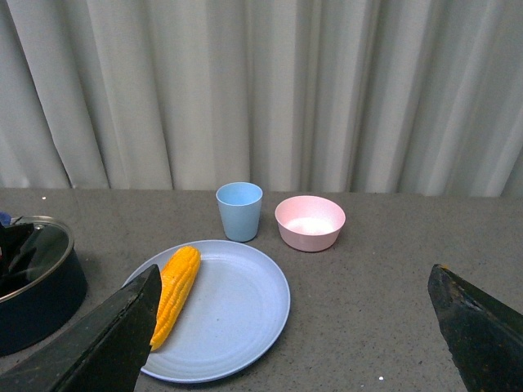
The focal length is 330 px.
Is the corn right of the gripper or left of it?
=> left
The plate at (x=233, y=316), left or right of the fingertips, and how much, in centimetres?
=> left: 4.6
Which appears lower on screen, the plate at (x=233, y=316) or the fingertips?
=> the plate at (x=233, y=316)
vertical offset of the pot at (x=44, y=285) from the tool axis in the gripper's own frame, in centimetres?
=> down: 20.3
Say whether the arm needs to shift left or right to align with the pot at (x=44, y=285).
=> left
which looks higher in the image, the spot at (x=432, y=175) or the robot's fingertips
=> the spot at (x=432, y=175)
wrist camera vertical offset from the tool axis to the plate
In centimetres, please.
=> down: 27.3
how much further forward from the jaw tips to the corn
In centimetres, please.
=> 24.7
